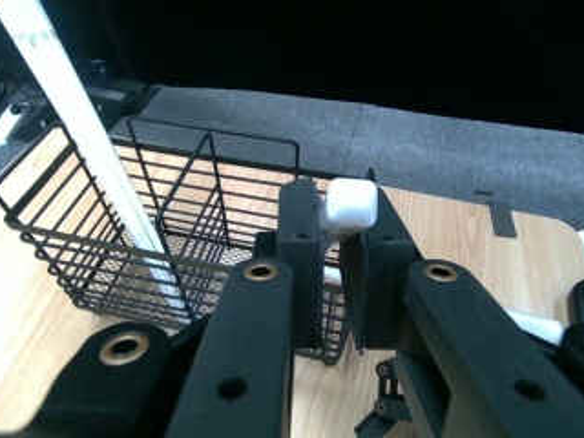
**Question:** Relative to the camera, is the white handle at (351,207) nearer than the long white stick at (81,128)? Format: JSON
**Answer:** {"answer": true}

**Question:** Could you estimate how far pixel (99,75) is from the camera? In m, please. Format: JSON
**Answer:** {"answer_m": 1.730}

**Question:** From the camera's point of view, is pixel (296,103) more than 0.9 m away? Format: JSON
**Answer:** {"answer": true}

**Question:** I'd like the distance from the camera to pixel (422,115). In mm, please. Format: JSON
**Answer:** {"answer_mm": 1530}

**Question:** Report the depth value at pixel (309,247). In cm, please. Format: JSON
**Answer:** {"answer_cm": 8.3}

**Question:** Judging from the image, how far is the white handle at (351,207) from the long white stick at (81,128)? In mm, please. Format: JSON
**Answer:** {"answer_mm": 228}

